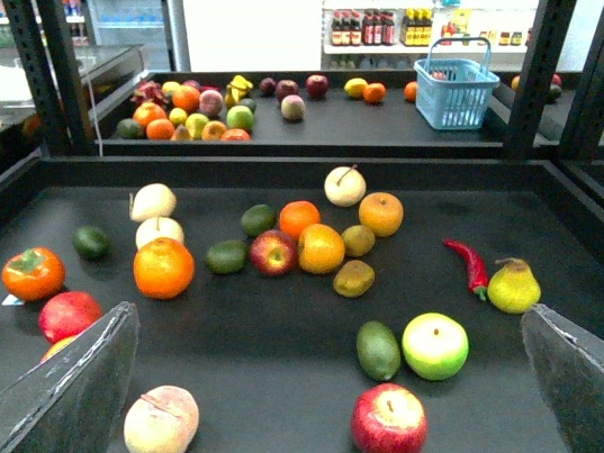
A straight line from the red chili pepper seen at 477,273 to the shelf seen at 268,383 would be 403 mm long.
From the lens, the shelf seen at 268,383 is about 596 mm away.
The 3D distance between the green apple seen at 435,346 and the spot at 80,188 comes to 894 mm.
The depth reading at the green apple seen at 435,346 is 578 mm.
